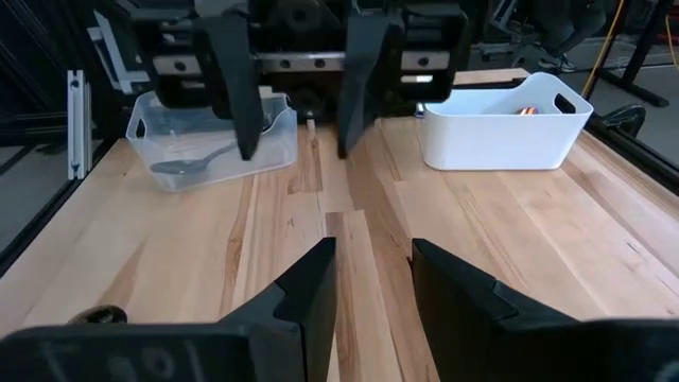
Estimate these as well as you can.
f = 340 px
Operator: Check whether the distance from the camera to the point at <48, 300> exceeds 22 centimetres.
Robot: Yes.
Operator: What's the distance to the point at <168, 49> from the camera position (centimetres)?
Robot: 19.2 centimetres.
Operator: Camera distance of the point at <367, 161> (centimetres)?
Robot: 47.0 centimetres.
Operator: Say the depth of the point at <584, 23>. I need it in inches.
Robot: 103.4 inches.
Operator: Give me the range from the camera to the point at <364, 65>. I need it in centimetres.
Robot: 17.0 centimetres.
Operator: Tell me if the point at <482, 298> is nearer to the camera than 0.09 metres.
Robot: Yes.
